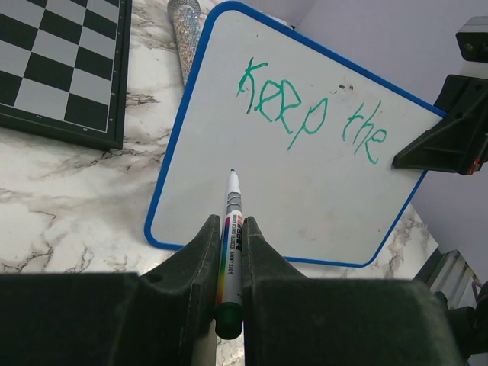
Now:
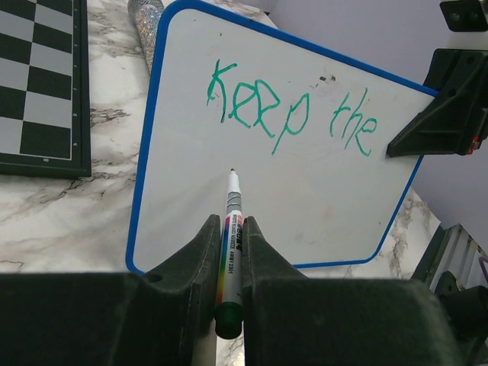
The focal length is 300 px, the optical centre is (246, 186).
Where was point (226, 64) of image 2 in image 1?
[259, 62]
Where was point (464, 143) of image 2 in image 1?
[466, 164]
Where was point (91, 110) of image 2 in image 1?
[126, 93]
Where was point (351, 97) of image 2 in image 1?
[365, 107]
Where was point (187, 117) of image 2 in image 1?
[218, 105]
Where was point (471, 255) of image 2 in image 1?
[465, 280]
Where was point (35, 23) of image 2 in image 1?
[86, 9]
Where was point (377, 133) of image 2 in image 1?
[385, 143]
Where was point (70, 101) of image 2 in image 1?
[110, 81]
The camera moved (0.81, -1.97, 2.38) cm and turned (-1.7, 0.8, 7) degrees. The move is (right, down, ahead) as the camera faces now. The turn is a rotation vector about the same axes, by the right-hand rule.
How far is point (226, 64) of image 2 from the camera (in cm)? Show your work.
In image 1: (259, 62)
Lens distortion: small
With the camera's turn undone = (259, 62) rotated by (1.7, -0.8, -7) degrees = (239, 51)
Parallax in x = 239 - 226 = 13 px
Pixels from centre = 239 - 246 = -7 px
Depth = (focal length * move right - pixels from centre * move ahead) / parallax = (300 * 0.81 - (-7) * 2.38) / 13 = (243 - (-16.66)) / 13 = 259.66 / 13 = 20.0 cm
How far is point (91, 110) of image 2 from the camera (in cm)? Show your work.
In image 1: (126, 93)
Lens distortion: small
With the camera's turn undone = (126, 93) rotated by (1.7, -0.8, -7) degrees = (109, 98)
Parallax in x = 109 - 91 = 18 px
Pixels from centre = 109 - 246 = -137 px
Depth = (focal length * move right - pixels from centre * move ahead) / parallax = (300 * 0.81 - (-137) * 2.38) / 18 = (243 - (-326.06)) / 18 = 569.06 / 18 = 31.6 cm
